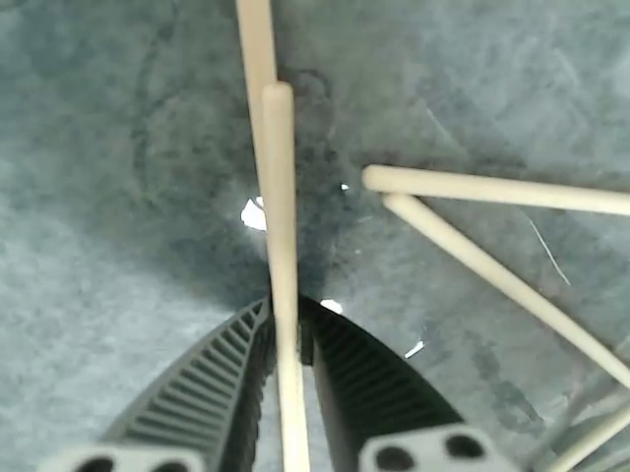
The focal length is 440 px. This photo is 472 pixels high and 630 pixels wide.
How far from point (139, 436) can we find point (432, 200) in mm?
79

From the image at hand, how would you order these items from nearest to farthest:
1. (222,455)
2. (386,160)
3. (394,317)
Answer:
(222,455), (386,160), (394,317)

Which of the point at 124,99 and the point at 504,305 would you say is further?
the point at 504,305

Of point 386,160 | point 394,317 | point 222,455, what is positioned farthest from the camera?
point 394,317

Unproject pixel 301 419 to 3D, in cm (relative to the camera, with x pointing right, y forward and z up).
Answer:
(-0.3, 13.5, -5.5)

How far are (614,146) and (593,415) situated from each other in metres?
0.12

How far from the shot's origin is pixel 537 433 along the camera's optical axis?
0.18 m

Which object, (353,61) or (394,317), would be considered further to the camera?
(394,317)

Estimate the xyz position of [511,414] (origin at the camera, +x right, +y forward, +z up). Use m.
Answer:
(0.075, 0.168, -0.067)

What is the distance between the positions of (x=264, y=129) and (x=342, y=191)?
0.03 m

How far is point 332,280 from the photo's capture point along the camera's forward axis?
0.12 m

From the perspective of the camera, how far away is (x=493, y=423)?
169mm

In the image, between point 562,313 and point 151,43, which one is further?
point 562,313

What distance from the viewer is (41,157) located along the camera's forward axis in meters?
0.09

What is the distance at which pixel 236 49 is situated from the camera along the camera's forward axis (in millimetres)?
81

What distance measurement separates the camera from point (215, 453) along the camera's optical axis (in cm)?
7.5

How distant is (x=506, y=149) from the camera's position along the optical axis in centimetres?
10.2

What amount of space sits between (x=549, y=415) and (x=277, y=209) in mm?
148

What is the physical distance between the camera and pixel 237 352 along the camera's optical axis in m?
0.10

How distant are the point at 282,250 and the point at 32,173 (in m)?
0.05

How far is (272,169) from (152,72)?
28 mm

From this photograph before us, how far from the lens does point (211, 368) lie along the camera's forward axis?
94 mm

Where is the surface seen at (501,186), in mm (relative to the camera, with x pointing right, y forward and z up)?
(44, 104, 12)
